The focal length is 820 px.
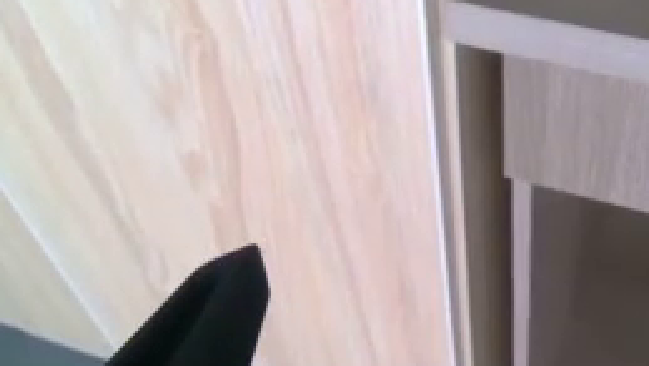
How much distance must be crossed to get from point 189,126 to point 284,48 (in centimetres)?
13.0

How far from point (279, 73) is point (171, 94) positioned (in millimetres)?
100

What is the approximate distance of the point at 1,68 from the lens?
0.69 metres

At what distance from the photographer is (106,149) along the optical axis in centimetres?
71.2

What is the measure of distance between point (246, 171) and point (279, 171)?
3.1cm

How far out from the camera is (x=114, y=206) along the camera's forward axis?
77.8cm

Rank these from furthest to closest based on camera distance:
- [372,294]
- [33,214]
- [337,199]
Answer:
[33,214]
[372,294]
[337,199]

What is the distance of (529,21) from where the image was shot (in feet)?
1.46

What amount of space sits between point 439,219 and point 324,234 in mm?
113

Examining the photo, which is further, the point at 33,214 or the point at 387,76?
the point at 33,214

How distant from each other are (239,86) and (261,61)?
0.114ft

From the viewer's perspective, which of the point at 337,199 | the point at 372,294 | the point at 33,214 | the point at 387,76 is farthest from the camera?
the point at 33,214

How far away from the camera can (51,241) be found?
891 mm

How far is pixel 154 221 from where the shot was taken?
0.77 metres

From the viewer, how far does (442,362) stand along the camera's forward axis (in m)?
0.73

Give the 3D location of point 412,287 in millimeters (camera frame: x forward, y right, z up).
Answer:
(667, 71, -85)

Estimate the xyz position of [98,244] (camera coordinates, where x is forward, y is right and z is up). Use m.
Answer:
(0.848, -0.210, -0.063)

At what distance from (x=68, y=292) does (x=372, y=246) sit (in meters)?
0.46

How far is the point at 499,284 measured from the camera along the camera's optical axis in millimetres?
710

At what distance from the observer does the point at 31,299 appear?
104.6 centimetres

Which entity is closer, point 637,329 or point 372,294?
point 372,294

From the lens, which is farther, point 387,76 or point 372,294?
point 372,294

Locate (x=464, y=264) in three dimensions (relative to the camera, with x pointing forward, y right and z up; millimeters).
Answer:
(630, 108, -63)
